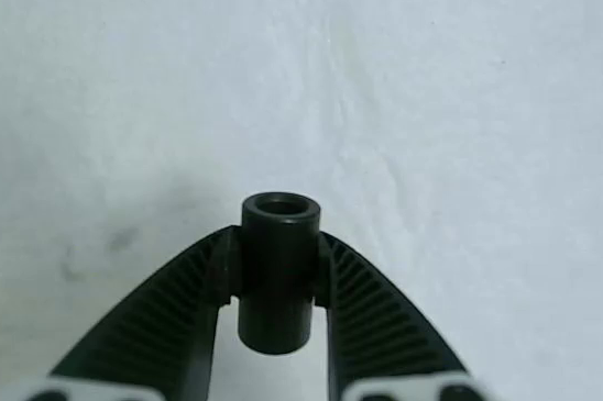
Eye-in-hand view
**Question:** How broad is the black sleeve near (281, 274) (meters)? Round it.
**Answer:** 0.02 m

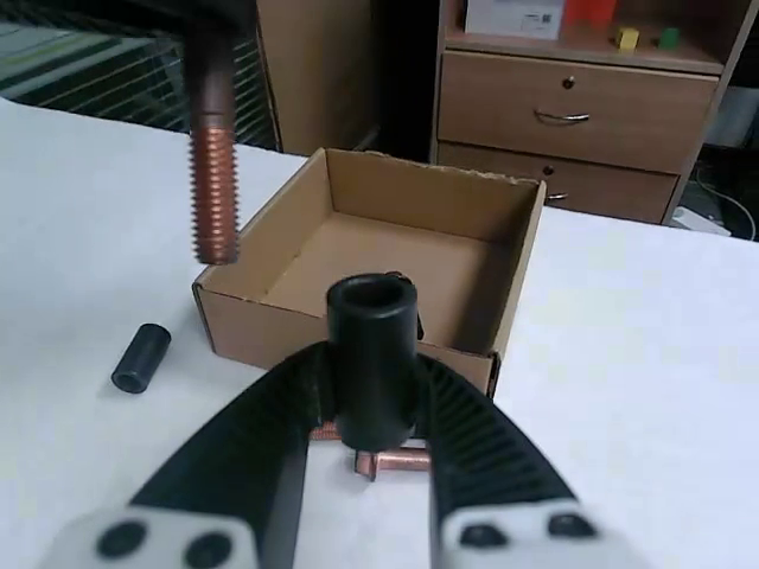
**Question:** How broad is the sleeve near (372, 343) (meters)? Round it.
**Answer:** 0.02 m

